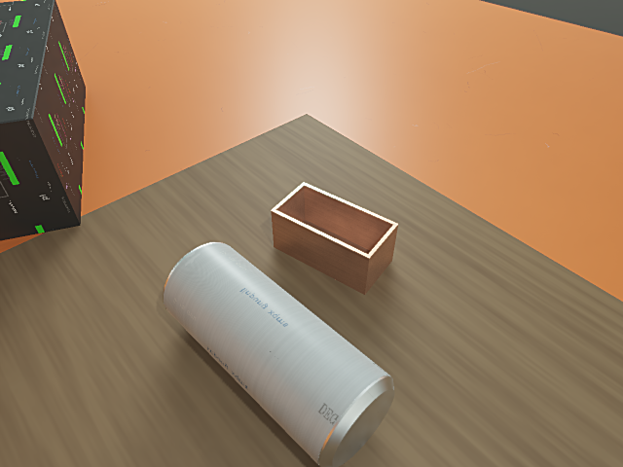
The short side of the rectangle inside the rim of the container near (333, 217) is 3 cm.
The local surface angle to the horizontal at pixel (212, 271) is 6 deg.
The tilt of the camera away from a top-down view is 46 deg.
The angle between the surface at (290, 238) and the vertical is 0 deg.
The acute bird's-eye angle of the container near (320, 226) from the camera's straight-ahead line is 55 deg.
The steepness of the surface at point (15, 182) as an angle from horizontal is 90 deg.
